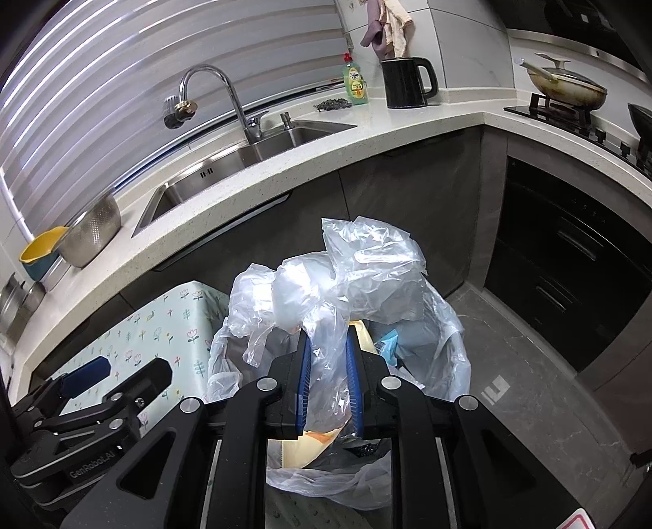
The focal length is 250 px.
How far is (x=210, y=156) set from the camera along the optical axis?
76.8 centimetres

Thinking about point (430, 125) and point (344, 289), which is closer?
point (344, 289)

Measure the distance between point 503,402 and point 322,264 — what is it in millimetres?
967

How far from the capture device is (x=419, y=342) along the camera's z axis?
10.57 inches

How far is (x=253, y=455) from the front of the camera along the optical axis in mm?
47

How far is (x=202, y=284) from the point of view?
35.8 cm

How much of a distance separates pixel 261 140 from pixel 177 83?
438mm

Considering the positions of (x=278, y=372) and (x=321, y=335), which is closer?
(x=278, y=372)

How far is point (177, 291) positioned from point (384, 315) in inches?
13.83

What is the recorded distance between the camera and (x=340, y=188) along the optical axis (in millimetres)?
489

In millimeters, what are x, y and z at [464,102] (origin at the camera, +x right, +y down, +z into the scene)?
(461, -576, 611)

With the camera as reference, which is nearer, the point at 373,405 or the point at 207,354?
the point at 373,405

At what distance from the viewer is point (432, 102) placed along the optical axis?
2.035 feet

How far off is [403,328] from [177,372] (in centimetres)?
28.2

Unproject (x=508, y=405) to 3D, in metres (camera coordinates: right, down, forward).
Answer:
(0.656, 0.479, 0.648)

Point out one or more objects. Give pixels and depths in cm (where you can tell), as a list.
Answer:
- crumpled clear plastic bag (351,269)
- bin (448,346): 19.7 cm

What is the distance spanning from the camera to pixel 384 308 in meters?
0.11

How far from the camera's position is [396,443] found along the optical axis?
0.181ft
